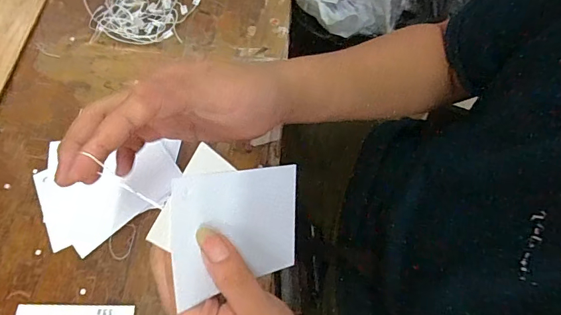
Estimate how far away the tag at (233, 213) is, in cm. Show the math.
Edges: (184, 174), (184, 312)
True size: about 8.6 cm
Size in the image = 312 - 174 = 138 px
Focal length: about 420 px
Depth = focal length * true size / size in the image = 420 * 8.6 / 138 = 26.2 cm
